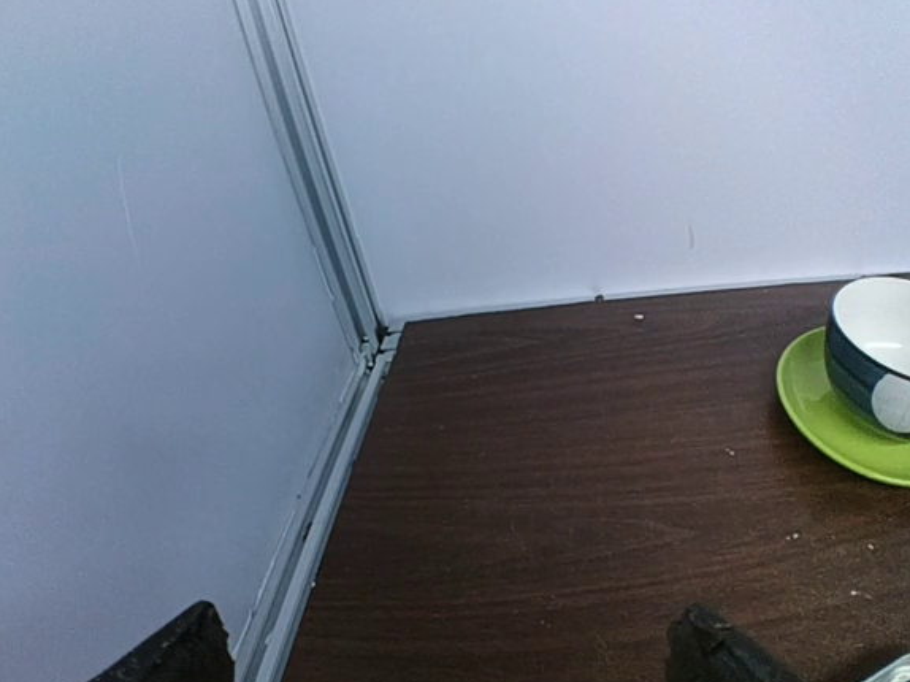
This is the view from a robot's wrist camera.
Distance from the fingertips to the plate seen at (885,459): 11.1 inches.
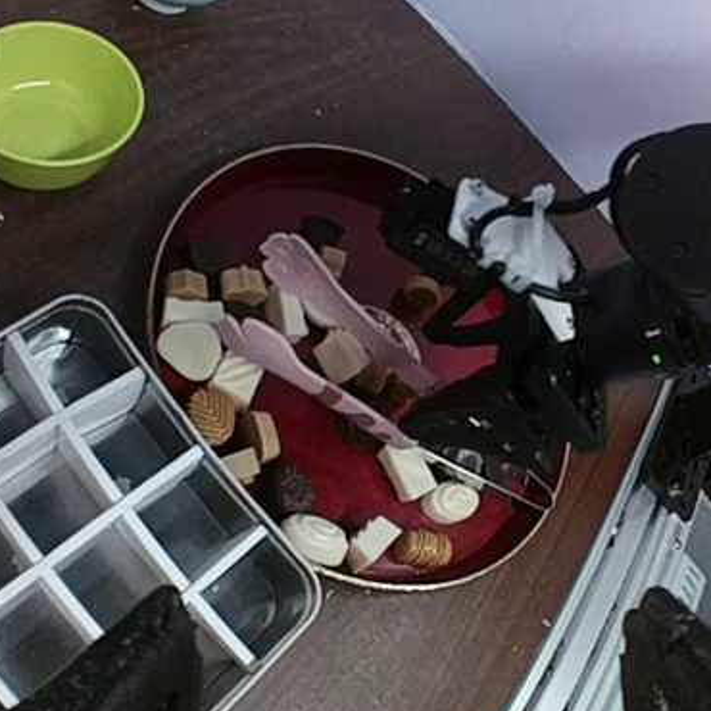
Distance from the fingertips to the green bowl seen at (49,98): 15.2 inches.
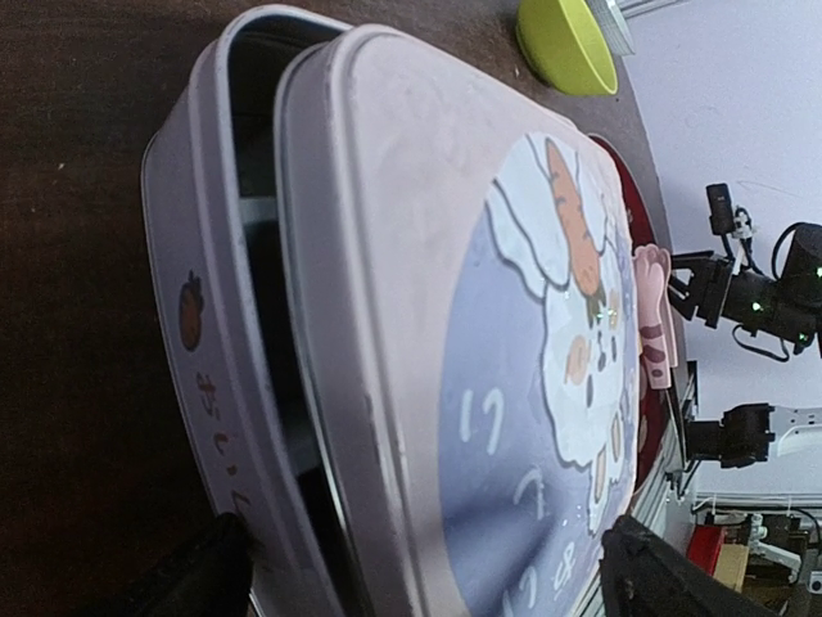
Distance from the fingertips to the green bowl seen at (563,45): 12.2 inches.
